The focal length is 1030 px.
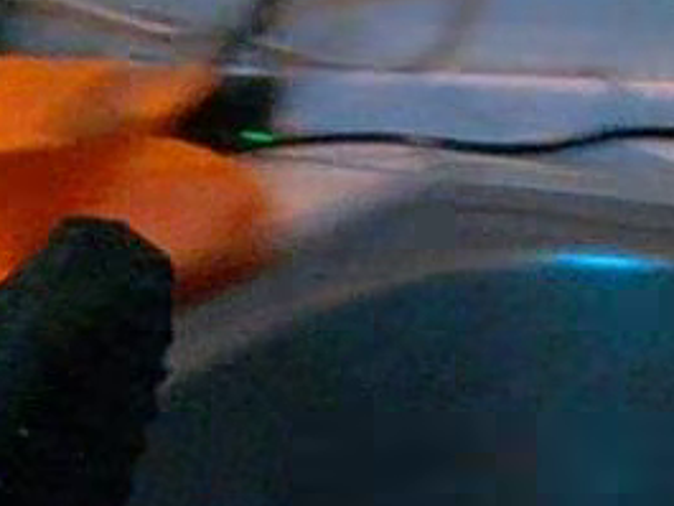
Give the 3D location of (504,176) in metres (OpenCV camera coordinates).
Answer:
(0.073, -0.033, 0.436)

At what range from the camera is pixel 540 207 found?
1.310 ft

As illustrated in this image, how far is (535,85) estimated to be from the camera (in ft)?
1.504

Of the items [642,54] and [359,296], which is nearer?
[359,296]

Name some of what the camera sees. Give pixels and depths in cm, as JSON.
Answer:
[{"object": "empty basin", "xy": [583, 489], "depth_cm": 37.2}]

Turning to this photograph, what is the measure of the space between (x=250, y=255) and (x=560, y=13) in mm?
177

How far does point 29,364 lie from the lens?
0.077 metres

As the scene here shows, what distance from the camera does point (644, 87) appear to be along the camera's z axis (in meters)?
0.425

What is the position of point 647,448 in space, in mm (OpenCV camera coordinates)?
(110, 69, 358)

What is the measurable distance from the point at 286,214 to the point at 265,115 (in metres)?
0.148

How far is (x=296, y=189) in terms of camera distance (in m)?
0.450

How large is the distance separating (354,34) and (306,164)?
0.078 meters

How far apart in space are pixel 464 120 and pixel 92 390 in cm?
41.2

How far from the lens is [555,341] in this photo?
1.185ft

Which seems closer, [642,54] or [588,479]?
[588,479]

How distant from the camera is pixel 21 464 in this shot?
0.240 ft

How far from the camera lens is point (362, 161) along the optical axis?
48.1cm
